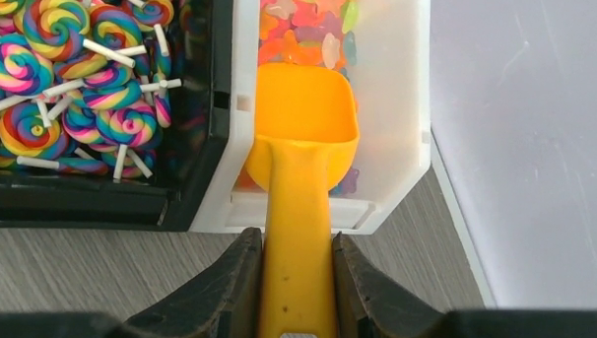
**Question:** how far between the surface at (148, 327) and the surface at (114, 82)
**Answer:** 147 mm

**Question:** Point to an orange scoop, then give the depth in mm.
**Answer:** (305, 121), 188 mm

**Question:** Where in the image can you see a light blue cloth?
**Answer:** Not in frame

